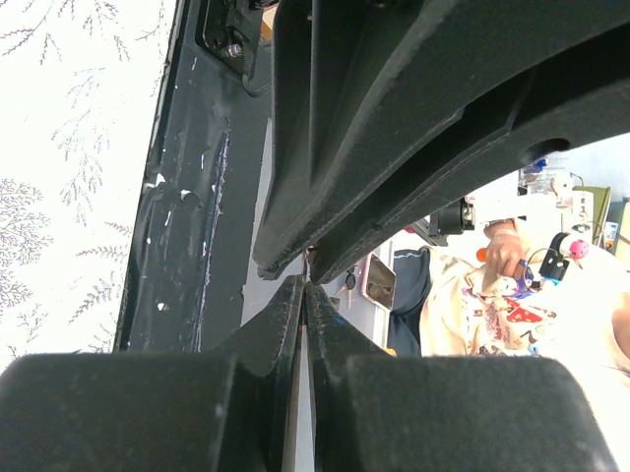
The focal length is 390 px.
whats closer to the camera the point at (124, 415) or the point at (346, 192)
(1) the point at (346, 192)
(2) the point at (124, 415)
(2) the point at (124, 415)
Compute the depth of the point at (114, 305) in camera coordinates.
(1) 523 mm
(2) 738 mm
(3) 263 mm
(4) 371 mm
(3) 263 mm
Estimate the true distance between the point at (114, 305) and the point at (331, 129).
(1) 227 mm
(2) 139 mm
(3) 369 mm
(1) 227 mm
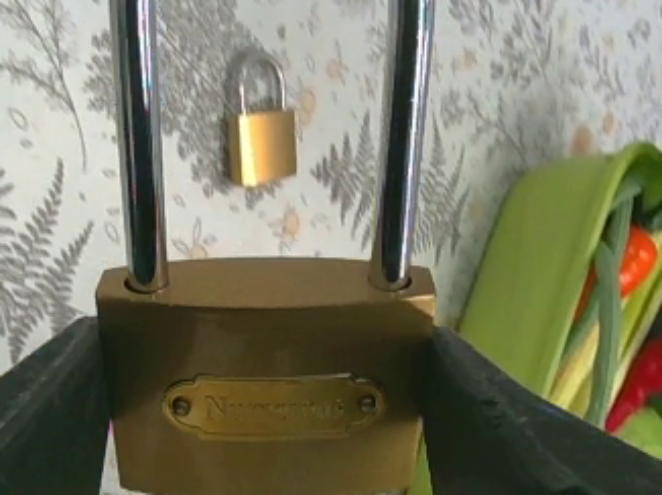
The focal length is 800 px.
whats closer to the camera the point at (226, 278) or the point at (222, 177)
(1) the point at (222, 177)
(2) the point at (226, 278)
(2) the point at (226, 278)
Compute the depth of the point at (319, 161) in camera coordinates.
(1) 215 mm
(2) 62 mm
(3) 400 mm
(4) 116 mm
(3) 400 mm
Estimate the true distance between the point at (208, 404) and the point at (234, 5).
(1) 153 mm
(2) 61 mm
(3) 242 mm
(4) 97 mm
(3) 242 mm
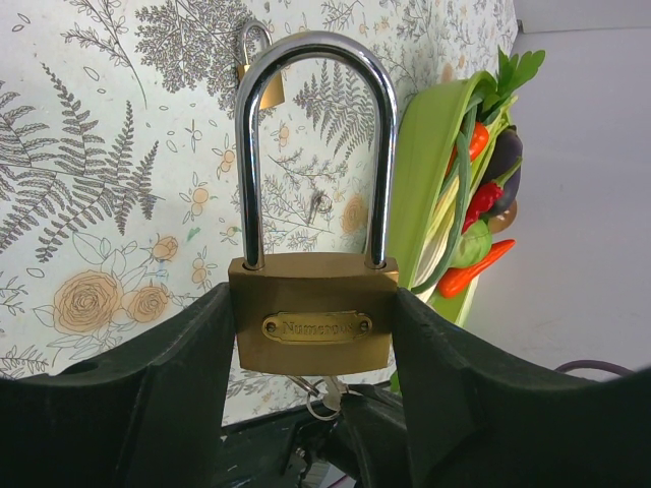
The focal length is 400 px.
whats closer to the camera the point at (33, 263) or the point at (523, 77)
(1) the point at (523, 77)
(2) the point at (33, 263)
(2) the point at (33, 263)
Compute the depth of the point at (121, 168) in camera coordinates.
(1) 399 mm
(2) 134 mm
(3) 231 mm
(3) 231 mm
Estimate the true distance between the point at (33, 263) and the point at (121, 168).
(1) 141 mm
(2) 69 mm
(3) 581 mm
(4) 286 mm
(2) 69 mm
